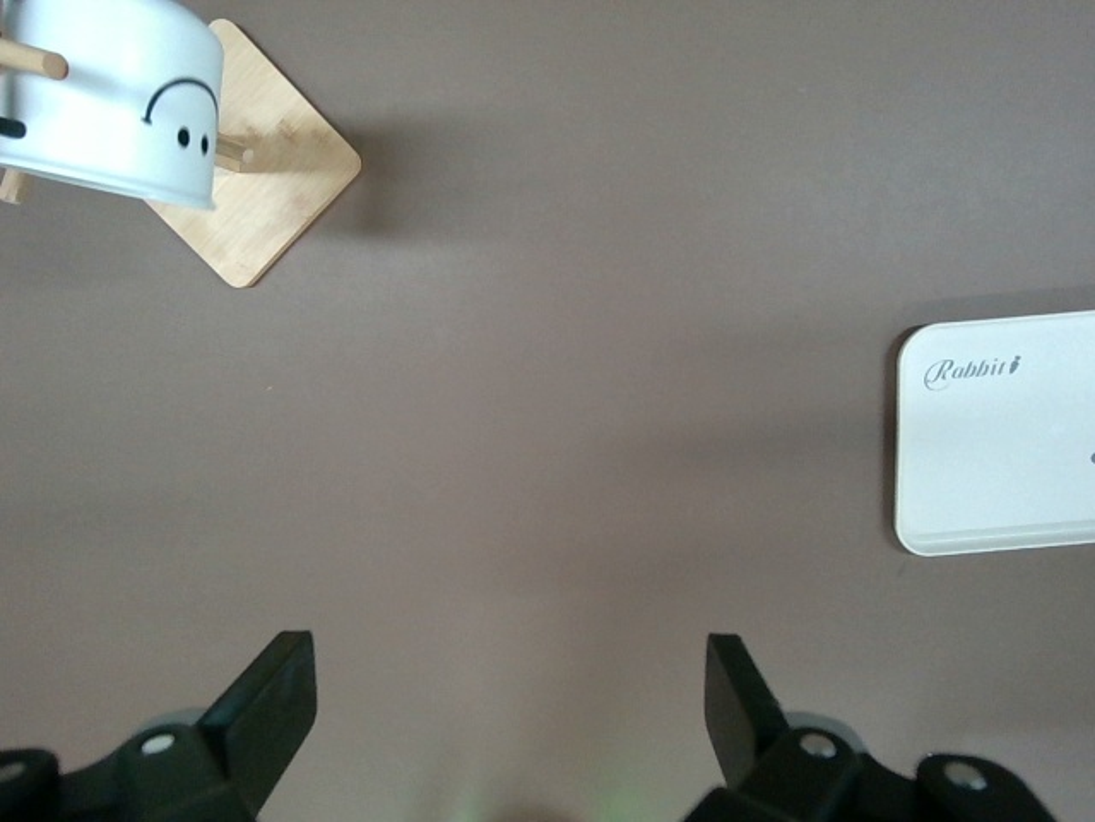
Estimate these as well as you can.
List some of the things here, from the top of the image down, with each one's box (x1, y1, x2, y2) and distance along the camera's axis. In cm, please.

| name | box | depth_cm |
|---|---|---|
| white mug | [0, 0, 224, 209] | 29.5 |
| white rectangular box | [895, 312, 1095, 555] | 60.6 |

